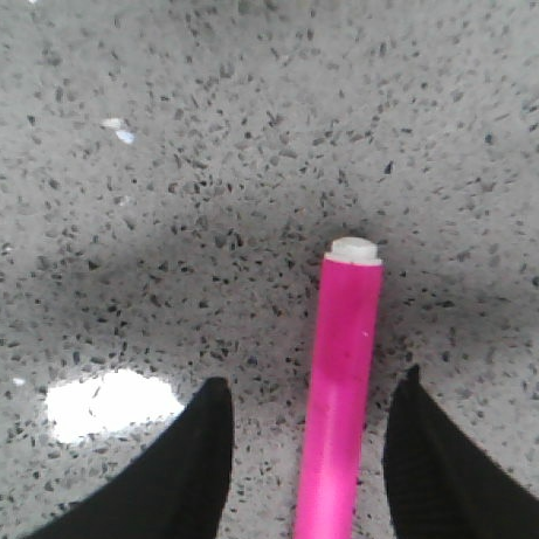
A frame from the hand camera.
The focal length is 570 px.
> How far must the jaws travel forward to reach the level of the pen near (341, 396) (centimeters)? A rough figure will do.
Approximately 3 cm.
